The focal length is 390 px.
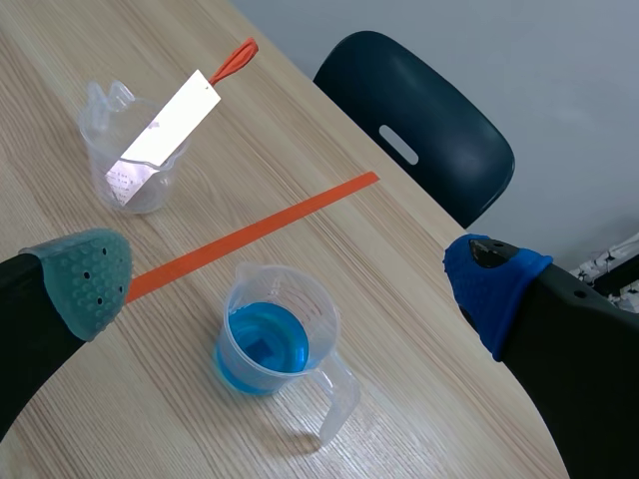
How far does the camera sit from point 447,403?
16.42 inches

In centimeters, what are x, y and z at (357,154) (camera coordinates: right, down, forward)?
(5.1, -13.2, 62.0)

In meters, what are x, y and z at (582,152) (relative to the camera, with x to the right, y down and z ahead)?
(0.886, -0.295, 1.332)

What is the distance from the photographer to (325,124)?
2.082ft

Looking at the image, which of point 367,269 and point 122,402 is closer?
point 122,402

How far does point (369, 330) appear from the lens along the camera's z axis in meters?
0.433

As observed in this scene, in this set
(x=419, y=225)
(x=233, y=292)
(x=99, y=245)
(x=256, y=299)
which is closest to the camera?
(x=99, y=245)

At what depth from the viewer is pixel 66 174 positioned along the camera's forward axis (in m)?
0.399

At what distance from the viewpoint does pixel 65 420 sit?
283 millimetres

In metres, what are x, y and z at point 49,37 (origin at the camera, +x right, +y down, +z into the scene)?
(-0.362, -0.263, 0.505)

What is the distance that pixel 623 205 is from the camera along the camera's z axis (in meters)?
1.482

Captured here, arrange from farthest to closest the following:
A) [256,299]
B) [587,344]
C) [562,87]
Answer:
[562,87]
[256,299]
[587,344]

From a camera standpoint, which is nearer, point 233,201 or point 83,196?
point 83,196

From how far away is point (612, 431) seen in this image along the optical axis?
7.0cm

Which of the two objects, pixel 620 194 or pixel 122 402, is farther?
pixel 620 194

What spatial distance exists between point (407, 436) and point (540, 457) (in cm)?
16.8

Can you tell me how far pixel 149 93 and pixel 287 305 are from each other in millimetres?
361

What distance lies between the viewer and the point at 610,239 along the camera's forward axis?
1616 mm

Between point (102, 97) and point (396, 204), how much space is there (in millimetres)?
395

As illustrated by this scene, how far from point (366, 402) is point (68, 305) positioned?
1.121 feet

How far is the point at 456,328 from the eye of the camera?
19.11 inches

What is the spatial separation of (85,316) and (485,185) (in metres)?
0.689

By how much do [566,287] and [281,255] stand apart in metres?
0.379
